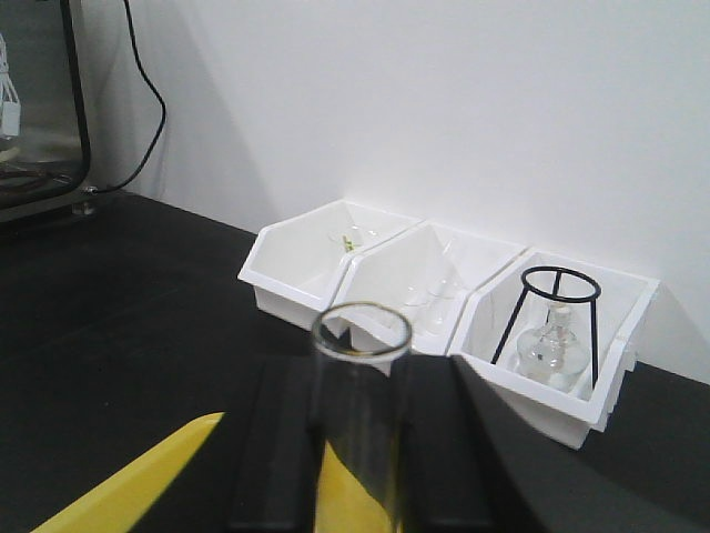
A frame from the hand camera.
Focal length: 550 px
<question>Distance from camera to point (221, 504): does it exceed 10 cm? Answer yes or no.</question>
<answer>no</answer>
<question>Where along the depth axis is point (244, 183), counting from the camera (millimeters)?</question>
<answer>1035 mm</answer>
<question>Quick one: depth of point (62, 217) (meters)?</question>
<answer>1.093 m</answer>
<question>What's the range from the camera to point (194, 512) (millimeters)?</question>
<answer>69 mm</answer>
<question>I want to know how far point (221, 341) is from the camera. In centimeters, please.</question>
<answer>70.3 cm</answer>
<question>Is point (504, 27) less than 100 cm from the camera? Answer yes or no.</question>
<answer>yes</answer>
